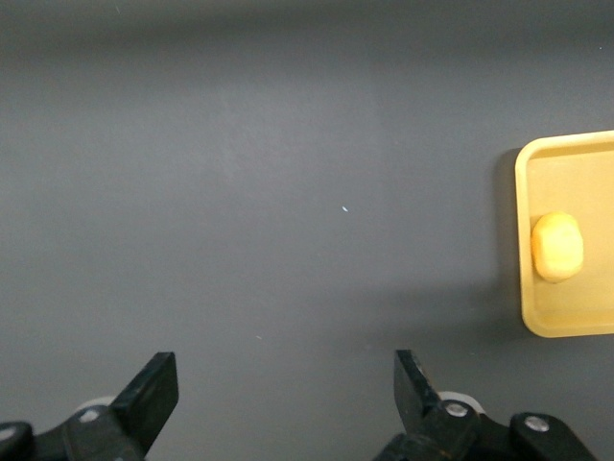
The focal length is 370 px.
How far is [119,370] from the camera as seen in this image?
56.4 centimetres

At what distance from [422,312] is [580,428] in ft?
0.923

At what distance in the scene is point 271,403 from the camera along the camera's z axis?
0.553m

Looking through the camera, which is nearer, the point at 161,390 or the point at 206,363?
the point at 161,390

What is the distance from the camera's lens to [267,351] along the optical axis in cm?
54.7

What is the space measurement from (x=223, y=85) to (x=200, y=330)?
0.353m

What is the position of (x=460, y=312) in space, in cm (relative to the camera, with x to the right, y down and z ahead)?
(21.2, 11.0, 52.3)

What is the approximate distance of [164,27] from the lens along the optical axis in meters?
0.514

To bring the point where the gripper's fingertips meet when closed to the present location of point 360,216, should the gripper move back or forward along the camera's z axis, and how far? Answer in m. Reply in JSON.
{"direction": "forward", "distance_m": 0.356}

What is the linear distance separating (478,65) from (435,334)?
372 millimetres

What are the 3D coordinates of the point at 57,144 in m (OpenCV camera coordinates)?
(-0.369, -0.131, 0.538)

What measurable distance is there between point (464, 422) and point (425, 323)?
45.3cm

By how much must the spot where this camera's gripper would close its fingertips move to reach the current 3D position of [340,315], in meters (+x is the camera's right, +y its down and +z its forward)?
(0.054, 0.054, 0.371)

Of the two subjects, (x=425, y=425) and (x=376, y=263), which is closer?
(x=425, y=425)

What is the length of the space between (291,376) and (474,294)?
0.288 meters

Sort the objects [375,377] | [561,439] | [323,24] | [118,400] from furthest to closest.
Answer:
[375,377], [323,24], [118,400], [561,439]

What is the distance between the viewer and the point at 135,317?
1.820ft

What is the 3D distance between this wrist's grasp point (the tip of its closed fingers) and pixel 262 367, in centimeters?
41.2

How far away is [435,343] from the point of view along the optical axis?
0.530m

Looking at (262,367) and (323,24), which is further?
(262,367)

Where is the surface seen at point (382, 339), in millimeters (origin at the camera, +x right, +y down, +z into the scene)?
(104, 151, 534)

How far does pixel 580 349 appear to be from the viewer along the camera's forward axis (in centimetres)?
51.7

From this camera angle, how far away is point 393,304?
52.8 centimetres

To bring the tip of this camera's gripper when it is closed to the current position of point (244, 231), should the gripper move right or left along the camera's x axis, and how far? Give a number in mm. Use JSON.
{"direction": "left", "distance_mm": 84}

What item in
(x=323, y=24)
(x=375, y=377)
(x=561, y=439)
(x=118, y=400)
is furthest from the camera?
(x=375, y=377)

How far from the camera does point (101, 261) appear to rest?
0.550m

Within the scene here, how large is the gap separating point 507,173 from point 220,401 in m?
0.528
